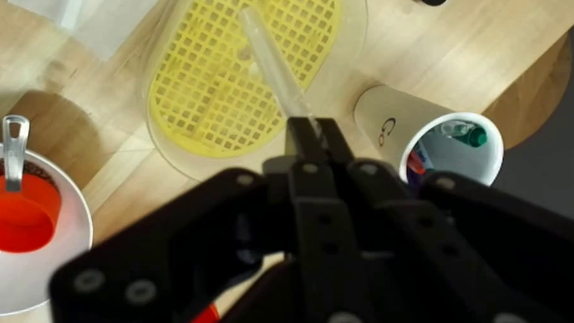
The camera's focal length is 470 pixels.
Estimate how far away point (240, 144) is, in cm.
48.1
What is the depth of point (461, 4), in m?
0.487
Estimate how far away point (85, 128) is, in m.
0.470
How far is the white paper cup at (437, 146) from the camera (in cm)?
42.4
